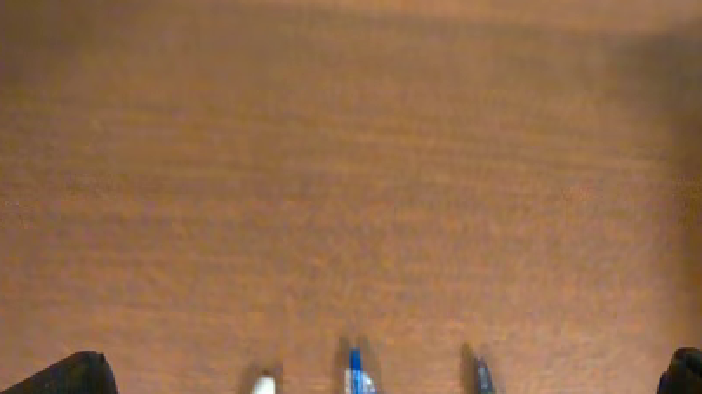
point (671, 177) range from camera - 313 millimetres
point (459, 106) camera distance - 318 millimetres
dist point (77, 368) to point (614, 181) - 296 millimetres
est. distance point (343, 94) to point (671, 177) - 196 millimetres
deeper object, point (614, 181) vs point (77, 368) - Point (614, 181)
